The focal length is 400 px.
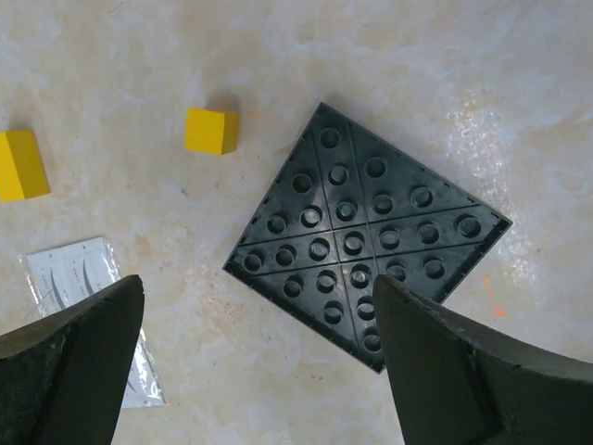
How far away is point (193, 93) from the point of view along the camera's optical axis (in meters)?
0.259

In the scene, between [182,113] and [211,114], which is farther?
[182,113]

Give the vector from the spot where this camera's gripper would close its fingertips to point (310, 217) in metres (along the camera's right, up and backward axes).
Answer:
(0.023, 0.025, -0.110)

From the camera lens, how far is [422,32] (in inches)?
8.92

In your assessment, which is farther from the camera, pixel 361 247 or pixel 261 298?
pixel 261 298

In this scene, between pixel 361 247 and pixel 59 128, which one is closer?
pixel 361 247

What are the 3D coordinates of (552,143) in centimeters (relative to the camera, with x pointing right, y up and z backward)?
(14.0, 4.4, -22.9)

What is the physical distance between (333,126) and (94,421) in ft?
0.631

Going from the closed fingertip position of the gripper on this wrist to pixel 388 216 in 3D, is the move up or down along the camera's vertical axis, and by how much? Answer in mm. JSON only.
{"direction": "up", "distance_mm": 25}

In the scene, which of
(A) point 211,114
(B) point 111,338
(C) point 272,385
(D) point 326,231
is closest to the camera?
(B) point 111,338

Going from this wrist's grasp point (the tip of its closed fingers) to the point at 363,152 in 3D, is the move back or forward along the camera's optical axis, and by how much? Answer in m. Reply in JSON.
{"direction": "forward", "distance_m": 0.093}

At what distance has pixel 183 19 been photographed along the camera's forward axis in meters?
0.248

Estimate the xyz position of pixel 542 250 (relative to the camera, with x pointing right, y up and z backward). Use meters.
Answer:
(0.144, -0.017, -0.244)

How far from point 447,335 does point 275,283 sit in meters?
0.191

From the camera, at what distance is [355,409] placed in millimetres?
296

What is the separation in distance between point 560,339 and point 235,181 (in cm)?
22.7

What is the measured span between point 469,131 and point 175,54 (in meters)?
0.187

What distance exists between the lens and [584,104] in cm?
22.1

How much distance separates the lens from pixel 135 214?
0.955ft

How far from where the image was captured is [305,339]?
0.951ft

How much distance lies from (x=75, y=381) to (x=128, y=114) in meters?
0.225

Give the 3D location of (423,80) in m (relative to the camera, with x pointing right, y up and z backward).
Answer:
(0.072, 0.081, -0.233)

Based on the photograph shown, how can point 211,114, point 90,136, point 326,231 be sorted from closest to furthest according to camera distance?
point 211,114, point 326,231, point 90,136

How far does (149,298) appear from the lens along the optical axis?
0.307 meters

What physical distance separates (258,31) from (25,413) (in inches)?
9.10

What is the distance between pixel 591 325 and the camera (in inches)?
9.82

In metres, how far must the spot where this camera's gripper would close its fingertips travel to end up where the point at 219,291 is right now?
0.155
